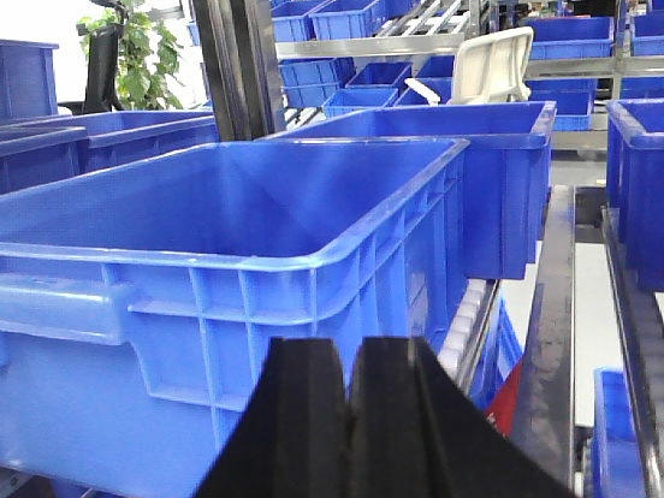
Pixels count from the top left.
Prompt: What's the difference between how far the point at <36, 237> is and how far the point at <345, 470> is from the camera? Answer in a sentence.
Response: The offset in depth of the point at <36, 237> relative to the point at <345, 470> is 15.8 inches.

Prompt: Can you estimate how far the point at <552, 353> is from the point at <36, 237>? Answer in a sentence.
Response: Between the point at <36, 237> and the point at <552, 353>, the distance is 16.8 inches.

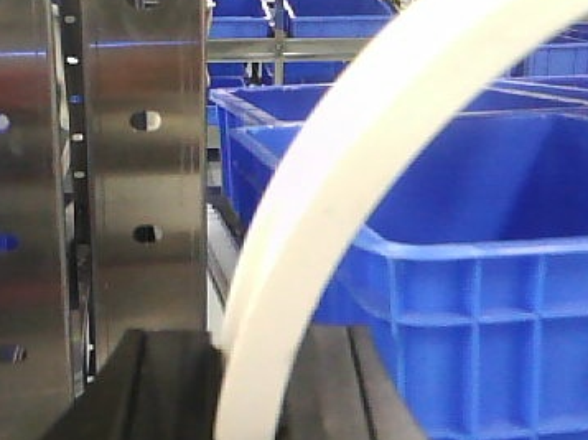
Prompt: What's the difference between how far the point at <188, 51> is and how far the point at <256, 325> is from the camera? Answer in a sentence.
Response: The offset in depth of the point at <188, 51> relative to the point at <256, 325> is 7.6 inches.

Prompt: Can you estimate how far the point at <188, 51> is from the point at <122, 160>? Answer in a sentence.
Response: Between the point at <122, 160> and the point at <188, 51>, the distance is 2.0 inches.

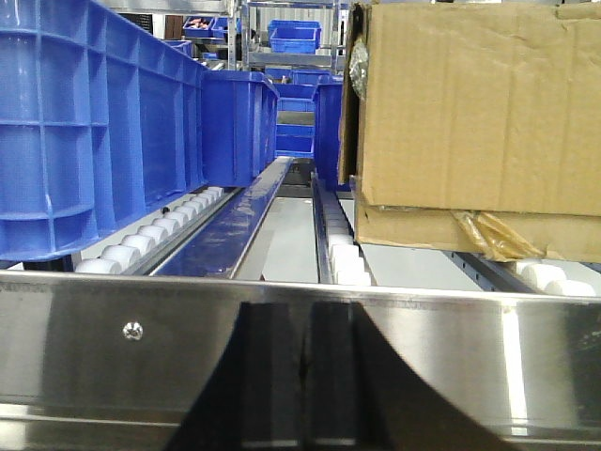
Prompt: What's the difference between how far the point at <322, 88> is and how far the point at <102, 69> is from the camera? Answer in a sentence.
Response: The offset in depth of the point at <322, 88> relative to the point at <102, 69> is 18.2 inches.

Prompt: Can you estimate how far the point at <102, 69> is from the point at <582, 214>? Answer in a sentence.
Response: Between the point at <582, 214> and the point at <102, 69>, the distance is 14.8 inches.

